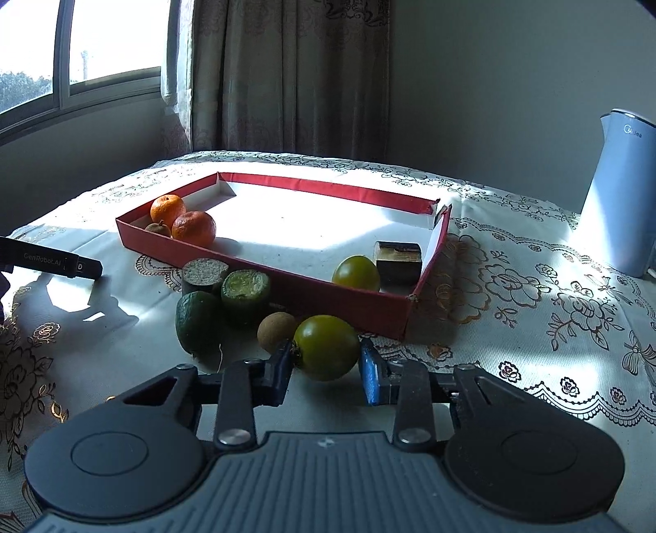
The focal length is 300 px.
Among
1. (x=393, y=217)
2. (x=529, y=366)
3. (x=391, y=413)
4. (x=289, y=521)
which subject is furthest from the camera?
(x=393, y=217)

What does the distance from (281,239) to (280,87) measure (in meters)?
0.780

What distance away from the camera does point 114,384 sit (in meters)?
0.147

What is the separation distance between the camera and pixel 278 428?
13.8 cm

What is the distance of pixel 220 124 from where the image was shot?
0.787m

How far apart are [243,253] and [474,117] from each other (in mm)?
1090

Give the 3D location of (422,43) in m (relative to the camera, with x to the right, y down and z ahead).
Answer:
(0.397, -0.938, 0.945)

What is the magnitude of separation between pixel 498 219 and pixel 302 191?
11.02 inches

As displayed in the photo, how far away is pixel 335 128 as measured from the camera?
3.666ft

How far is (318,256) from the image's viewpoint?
0.282 meters

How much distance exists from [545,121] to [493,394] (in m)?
1.150

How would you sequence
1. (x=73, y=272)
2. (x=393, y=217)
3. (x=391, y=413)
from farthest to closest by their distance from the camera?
(x=393, y=217) → (x=73, y=272) → (x=391, y=413)

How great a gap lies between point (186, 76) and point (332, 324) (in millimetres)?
877

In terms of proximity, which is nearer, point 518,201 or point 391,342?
point 391,342

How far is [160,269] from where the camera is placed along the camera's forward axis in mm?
259

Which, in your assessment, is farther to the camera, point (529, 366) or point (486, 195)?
point (486, 195)

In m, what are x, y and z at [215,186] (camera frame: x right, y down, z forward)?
(-0.159, -0.127, 0.418)

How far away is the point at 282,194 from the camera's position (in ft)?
1.271

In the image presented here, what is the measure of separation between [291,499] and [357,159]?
1.325 meters

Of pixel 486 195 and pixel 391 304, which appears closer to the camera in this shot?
pixel 391 304

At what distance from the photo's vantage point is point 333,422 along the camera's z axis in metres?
0.143

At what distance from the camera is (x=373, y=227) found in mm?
331

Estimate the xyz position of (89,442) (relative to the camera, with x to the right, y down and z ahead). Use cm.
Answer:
(-5.0, 3.6, 4.3)
